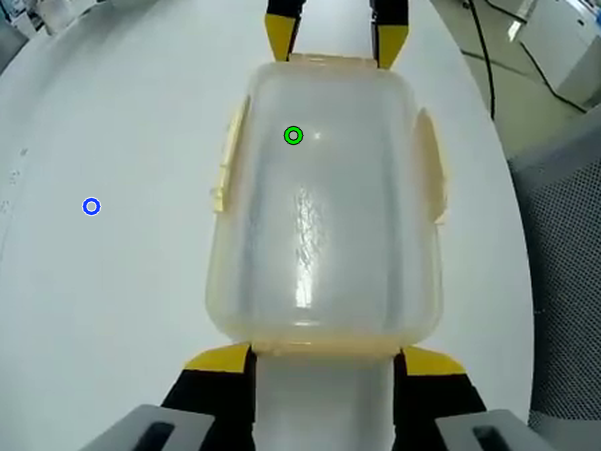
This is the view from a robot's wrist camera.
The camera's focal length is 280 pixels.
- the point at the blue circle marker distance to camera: 0.215 m
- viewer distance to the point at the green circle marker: 0.209 m
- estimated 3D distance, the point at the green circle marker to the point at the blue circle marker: 0.200 m
